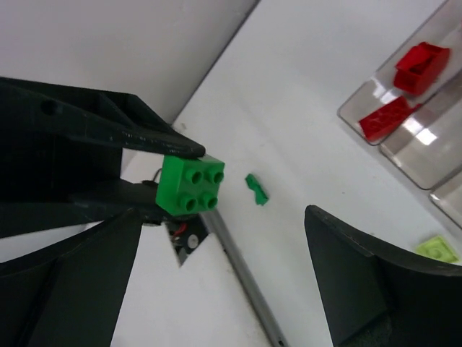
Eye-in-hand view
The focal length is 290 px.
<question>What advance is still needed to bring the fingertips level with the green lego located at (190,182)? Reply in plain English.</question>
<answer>The green lego located at (190,182) lies ahead of the gripper tips, along the gripper axis, by 16 mm.</answer>
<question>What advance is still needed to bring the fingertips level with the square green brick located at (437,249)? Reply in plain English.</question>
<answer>The square green brick located at (437,249) lies ahead of the gripper tips, along the gripper axis, by 59 mm.</answer>
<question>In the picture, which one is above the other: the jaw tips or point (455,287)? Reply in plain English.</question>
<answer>The jaw tips appear above point (455,287) in the picture.</answer>
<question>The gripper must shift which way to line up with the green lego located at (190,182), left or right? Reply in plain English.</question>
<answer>With respect to the fingers, the green lego located at (190,182) is located on the left.</answer>
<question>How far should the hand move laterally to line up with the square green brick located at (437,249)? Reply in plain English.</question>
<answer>The horizontal offset in the image from the tool tip to the square green brick located at (437,249) is 236 mm right.</answer>
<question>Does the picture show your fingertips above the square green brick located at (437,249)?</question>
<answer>Yes.</answer>
